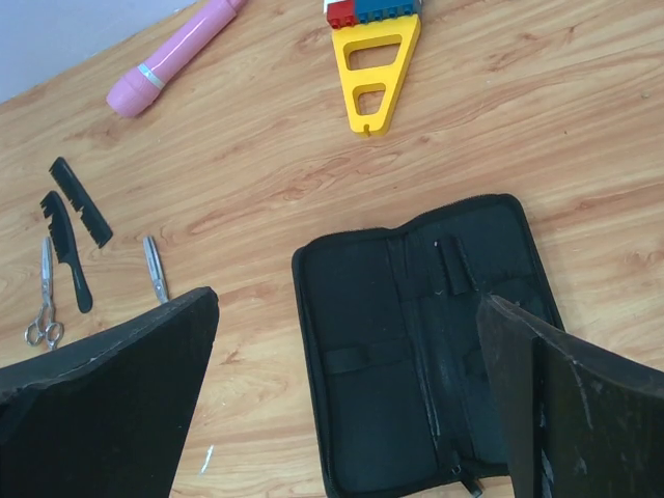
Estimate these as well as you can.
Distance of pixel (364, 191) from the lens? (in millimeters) 448
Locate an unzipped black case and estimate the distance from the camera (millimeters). (425, 332), 376 mm
